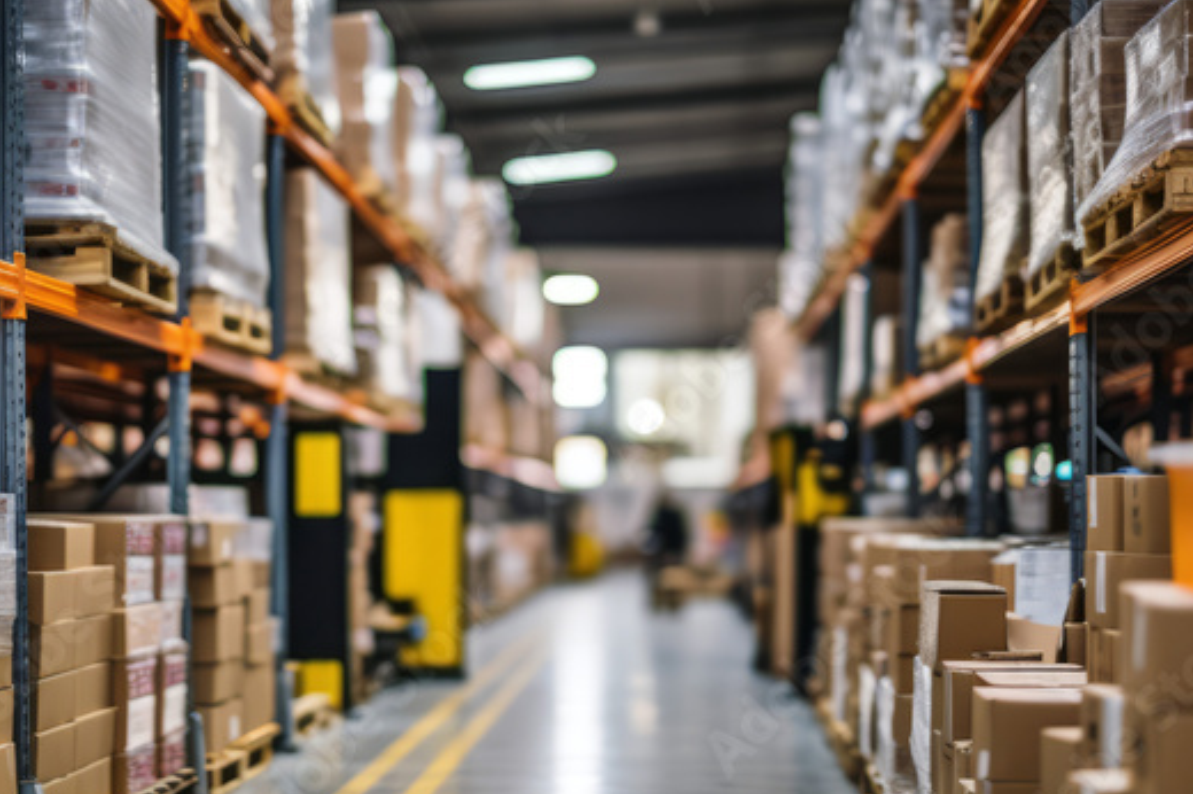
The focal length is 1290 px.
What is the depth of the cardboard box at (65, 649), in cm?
512.9
